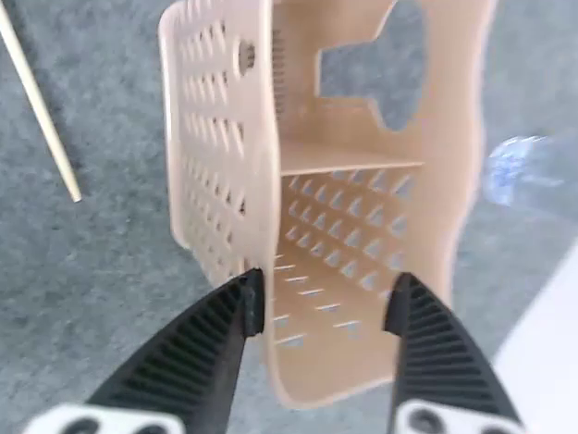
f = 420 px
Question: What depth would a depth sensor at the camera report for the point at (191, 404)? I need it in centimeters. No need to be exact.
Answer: 8

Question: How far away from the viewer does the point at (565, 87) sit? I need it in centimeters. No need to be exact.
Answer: 42

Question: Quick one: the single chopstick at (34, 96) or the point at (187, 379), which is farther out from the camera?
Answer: single chopstick at (34, 96)

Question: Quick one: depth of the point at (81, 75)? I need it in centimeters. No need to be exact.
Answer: 23

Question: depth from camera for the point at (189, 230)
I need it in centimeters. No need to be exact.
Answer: 25

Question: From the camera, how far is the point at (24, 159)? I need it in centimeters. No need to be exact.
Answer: 22

